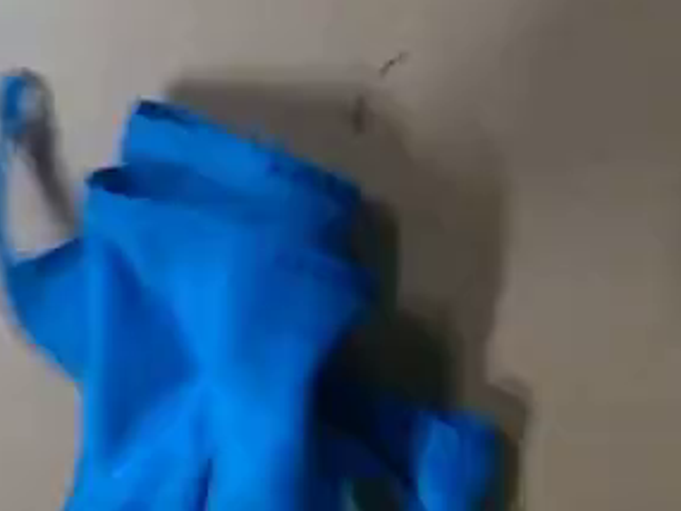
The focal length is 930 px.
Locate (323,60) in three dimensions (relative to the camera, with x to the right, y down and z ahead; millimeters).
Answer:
(-4, -43, 204)

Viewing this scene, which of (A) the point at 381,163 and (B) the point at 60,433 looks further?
(B) the point at 60,433

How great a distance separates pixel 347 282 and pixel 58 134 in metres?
0.080

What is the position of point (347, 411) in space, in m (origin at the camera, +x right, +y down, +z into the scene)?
(0.001, 0.037, 0.226)

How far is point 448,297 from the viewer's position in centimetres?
22.7

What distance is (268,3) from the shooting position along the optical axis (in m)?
0.199

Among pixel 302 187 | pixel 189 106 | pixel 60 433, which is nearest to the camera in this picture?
pixel 302 187

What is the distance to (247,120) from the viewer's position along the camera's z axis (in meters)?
0.211

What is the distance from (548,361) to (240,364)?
0.077 m

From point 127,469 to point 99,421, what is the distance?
0.047ft

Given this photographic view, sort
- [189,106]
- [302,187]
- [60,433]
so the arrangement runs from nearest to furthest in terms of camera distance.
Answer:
[302,187]
[189,106]
[60,433]

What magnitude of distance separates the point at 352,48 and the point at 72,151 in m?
0.072

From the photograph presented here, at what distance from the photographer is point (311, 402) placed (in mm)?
206

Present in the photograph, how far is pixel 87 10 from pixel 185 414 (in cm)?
9.7

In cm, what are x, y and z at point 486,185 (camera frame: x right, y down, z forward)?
(3.2, -1.6, 21.5)

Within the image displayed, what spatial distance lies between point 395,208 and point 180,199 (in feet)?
0.169

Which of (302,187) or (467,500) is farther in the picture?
(467,500)

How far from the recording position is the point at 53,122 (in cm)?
21.4

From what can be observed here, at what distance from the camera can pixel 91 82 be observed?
210 mm

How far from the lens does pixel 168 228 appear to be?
0.194 metres

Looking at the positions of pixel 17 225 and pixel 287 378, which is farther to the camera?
pixel 17 225

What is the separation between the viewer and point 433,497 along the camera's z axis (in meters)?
0.228

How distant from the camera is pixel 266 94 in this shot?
0.208 m
